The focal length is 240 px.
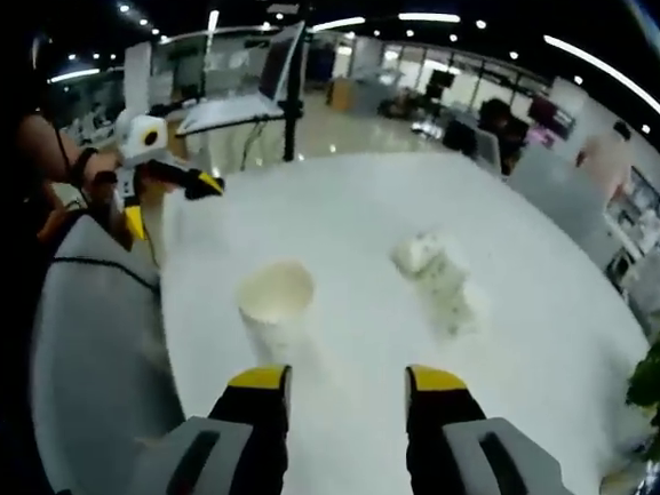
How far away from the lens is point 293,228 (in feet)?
1.422

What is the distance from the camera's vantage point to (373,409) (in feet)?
0.717

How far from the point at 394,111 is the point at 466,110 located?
1608mm

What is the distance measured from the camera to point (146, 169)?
283 millimetres

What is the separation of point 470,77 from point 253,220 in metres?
5.726

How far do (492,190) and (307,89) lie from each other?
5260 mm

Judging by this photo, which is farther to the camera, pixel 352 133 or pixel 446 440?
pixel 352 133

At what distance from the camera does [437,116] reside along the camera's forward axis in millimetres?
4186

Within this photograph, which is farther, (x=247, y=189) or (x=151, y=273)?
(x=247, y=189)

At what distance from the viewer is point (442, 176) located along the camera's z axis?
2.368 ft

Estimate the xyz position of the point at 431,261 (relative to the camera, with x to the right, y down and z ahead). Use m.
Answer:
(0.148, 0.019, 0.332)

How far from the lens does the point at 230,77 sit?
13.045 feet

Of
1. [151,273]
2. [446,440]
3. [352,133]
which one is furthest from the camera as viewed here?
[352,133]

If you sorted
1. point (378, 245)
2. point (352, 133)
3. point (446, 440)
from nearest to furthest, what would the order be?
point (446, 440) < point (378, 245) < point (352, 133)

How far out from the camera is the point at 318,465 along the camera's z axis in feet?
0.548

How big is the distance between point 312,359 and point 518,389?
0.989ft

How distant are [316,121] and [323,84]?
1580 mm

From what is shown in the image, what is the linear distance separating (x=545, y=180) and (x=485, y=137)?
3.799 ft

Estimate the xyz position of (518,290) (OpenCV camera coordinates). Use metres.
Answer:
(0.374, 0.082, 0.371)

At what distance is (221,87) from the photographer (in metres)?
4.061

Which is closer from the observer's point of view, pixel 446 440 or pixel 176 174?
pixel 446 440

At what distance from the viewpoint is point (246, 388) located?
8.0cm

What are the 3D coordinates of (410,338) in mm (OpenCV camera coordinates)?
(104, 120, 290)
